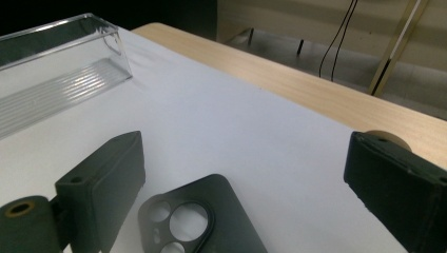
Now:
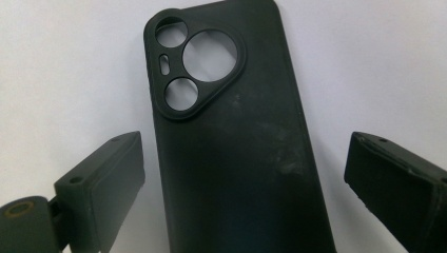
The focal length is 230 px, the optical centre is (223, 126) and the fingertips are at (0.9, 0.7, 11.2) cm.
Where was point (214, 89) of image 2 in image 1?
[196, 245]
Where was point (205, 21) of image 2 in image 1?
[181, 198]
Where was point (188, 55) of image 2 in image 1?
[172, 224]
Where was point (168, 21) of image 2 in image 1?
[155, 203]
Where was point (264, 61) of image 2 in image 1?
[227, 216]
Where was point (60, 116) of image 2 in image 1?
out of view
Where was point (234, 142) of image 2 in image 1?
out of view
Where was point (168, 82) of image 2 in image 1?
[160, 249]
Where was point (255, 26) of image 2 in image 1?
[216, 194]
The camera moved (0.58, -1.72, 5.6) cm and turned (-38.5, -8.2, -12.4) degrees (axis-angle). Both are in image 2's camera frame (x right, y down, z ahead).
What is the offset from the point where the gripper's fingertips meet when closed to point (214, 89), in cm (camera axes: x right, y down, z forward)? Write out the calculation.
In image 1: (196, 245)
Lens distortion: small, but the parallax is too slight for a reliable depth
Depth ≈ 11.8 cm
Right of the camera = (x − centre x) × depth ÷ focal length = (214 − 223) × 11.8 ÷ 230 = -0.5 cm
Down from the camera = (y − centre y) × depth ÷ focal length = (89 − 126) × 11.8 ÷ 230 = -1.9 cm
Offset = (right, down, depth) − fingertips = (-0.5, -1.9, 11.8) − (0.9, 0.7, 11.2) = (-1.4, -2.6, 0.6) cm
Between the fingers? no
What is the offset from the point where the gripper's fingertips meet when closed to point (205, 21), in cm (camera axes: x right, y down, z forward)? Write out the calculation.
In image 1: (181, 198)
Lens distortion: small, but the parallax is too slight for a reliable depth
Depth ≈ 12.5 cm
Right of the camera = (x − centre x) × depth ÷ focal length = (205 − 223) × 12.5 ÷ 230 = -1.0 cm
Down from the camera = (y − centre y) × depth ÷ focal length = (21 − 126) × 12.5 ÷ 230 = -5.7 cm
Offset = (right, down, depth) − fingertips = (-1.0, -5.7, 12.5) − (0.9, 0.7, 11.2) = (-1.9, -6.4, 1.3) cm
Between the fingers? no
